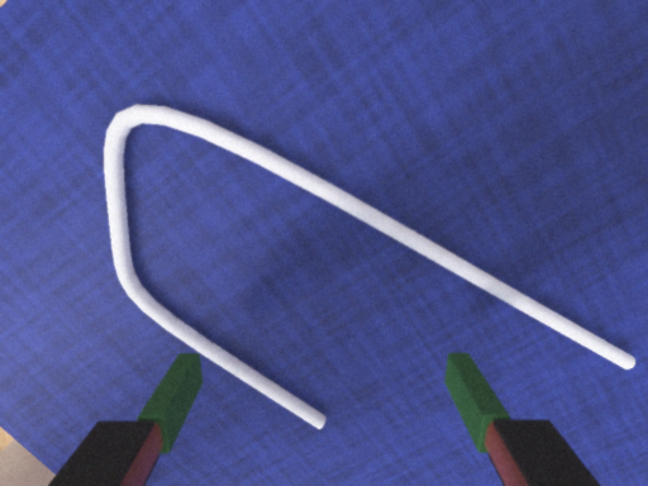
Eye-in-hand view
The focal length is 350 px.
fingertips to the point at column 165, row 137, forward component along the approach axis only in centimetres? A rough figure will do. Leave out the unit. 3
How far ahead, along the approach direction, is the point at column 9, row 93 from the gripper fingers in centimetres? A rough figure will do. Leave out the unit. 3
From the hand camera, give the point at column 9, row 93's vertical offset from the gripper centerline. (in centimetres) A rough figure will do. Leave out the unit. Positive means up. 10
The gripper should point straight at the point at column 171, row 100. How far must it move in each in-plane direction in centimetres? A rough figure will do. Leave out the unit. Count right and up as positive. (-6, 10)
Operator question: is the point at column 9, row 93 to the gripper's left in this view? yes
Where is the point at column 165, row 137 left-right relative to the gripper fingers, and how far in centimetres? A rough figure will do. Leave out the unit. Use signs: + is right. -6
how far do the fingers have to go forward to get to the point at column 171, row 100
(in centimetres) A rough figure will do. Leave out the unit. 3
